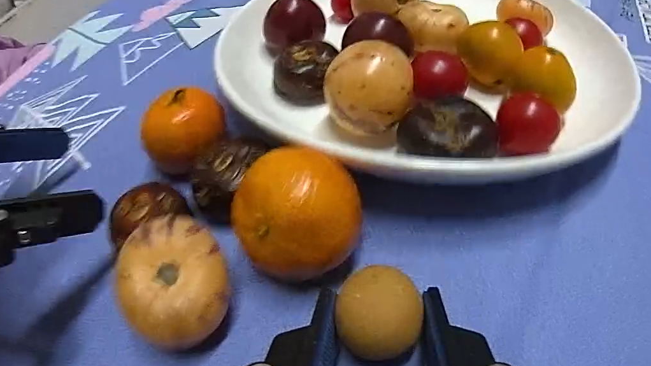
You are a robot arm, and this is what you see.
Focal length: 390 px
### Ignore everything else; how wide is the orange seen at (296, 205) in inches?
1.8 inches

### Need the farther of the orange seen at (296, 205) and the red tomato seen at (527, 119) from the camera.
The red tomato

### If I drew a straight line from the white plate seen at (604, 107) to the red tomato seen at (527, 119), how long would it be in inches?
2.6 inches

